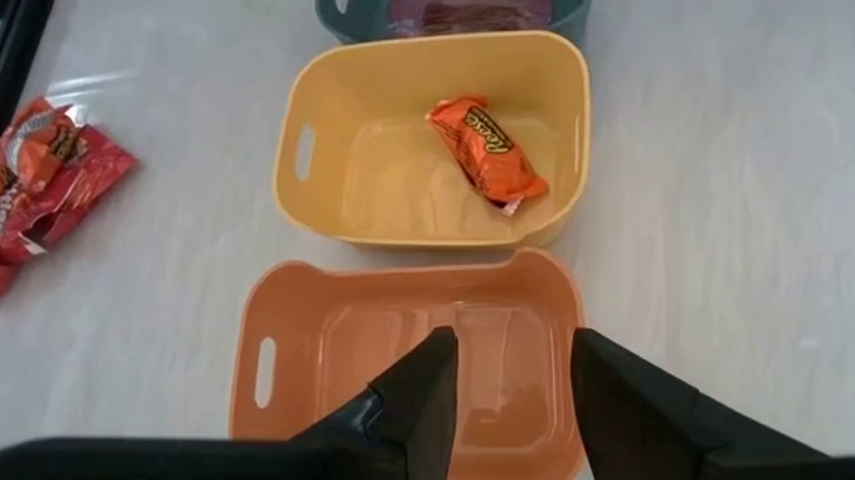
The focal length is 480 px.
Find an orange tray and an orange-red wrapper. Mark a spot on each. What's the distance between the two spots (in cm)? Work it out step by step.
Orange tray: pixel (342, 321), depth ~ 26.8 cm
Orange-red wrapper: pixel (502, 175), depth ~ 25.9 cm
Offset across the image ~ 12.0 cm
Depth offset = 26.8 - 25.9 = 0.9 cm
Total distance = sqrt(offset across the image**2 + depth offset**2) = sqrt(12.0**2 + 0.9**2) = 12.0 cm
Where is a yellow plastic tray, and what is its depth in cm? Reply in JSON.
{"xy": [371, 184], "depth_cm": 29.1}
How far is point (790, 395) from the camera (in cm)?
22.1
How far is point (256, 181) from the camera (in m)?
0.318
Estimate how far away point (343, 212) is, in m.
0.286
